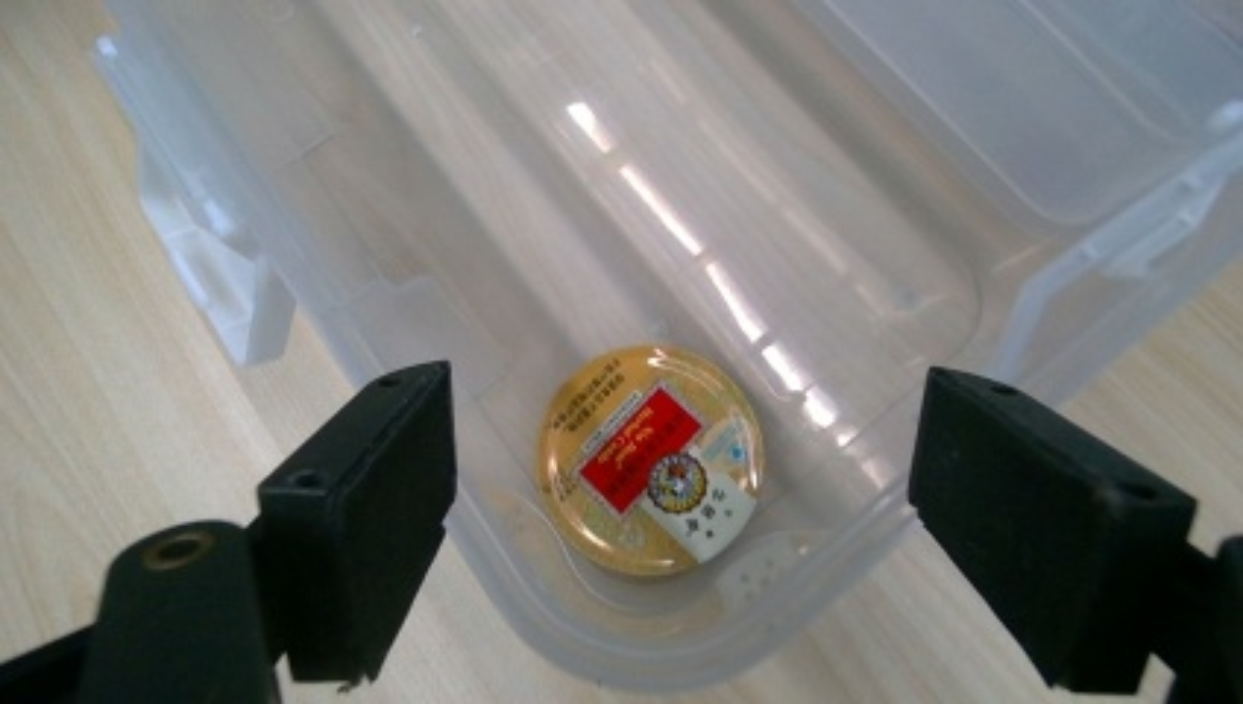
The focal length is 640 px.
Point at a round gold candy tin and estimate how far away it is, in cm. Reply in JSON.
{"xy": [649, 444], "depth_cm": 19.6}
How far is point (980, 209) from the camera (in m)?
0.244
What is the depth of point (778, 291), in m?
0.237
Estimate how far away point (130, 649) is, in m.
0.049
